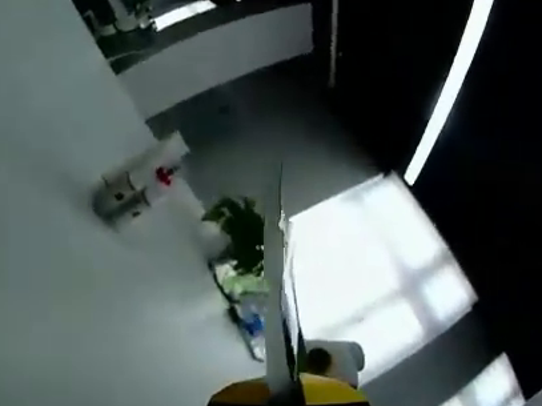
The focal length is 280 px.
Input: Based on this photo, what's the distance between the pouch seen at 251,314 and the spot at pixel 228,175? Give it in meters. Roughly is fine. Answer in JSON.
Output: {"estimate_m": 2.25}
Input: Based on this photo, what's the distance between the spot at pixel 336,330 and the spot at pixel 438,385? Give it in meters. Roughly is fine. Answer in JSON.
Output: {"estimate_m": 1.18}
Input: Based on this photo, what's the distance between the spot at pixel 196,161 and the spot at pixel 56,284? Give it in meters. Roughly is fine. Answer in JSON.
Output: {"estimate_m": 3.14}
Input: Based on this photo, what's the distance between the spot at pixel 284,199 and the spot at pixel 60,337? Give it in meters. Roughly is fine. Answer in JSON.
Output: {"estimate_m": 2.77}
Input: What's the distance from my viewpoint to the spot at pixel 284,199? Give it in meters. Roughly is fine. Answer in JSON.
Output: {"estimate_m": 2.94}
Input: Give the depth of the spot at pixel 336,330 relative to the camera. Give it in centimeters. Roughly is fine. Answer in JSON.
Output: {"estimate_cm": 230}
